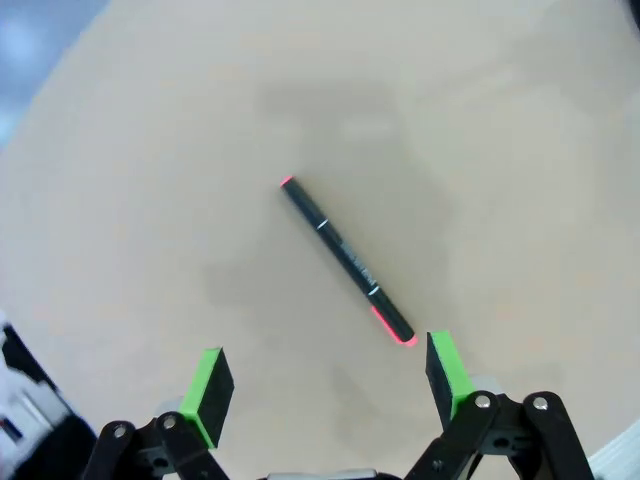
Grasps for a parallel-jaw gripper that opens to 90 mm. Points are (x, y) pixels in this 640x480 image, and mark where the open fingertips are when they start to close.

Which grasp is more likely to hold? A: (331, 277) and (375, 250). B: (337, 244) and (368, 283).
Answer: A

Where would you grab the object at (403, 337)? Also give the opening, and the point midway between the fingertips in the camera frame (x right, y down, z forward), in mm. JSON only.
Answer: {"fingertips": [[331, 277], [373, 248]], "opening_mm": 32, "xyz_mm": [20, 9, 226]}

